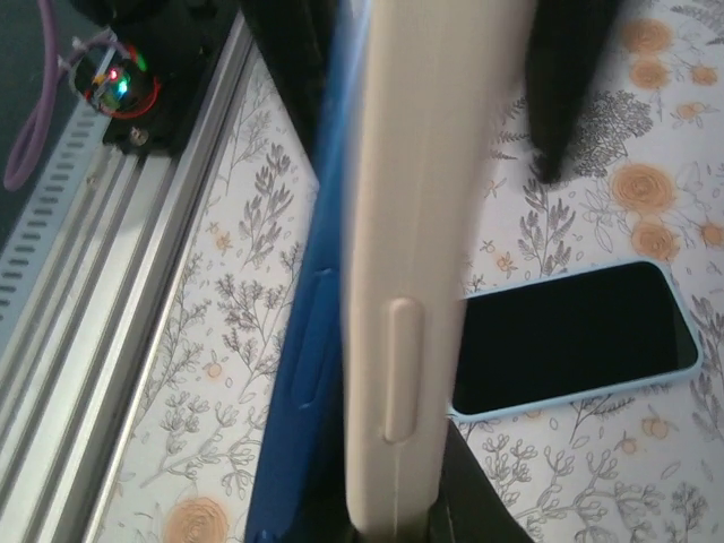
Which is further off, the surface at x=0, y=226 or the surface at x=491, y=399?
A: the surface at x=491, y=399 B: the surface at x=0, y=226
B
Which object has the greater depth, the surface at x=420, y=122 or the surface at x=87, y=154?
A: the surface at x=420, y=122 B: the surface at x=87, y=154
B
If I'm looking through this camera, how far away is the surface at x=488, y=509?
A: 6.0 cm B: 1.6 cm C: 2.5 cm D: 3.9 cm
A
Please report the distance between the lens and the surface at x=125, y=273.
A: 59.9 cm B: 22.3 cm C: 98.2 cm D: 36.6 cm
D
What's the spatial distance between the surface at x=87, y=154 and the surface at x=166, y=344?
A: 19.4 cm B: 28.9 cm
A
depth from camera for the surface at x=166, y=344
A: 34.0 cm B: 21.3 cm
A
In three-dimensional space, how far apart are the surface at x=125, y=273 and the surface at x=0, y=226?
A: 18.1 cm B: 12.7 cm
B
